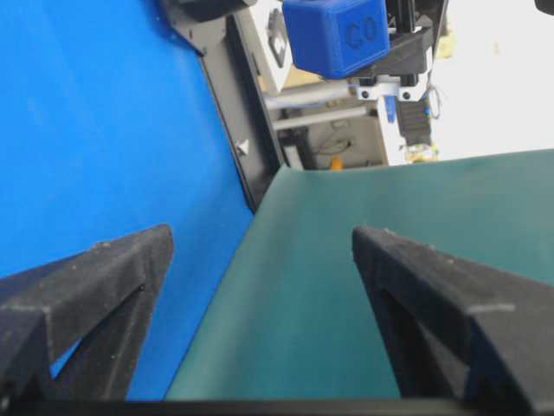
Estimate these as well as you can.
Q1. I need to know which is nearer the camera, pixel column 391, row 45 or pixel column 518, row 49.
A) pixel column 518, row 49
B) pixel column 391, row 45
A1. B

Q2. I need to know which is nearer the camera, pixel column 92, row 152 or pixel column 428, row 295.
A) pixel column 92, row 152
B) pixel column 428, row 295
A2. B

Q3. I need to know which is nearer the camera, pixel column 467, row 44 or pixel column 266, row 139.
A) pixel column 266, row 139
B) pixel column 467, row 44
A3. A

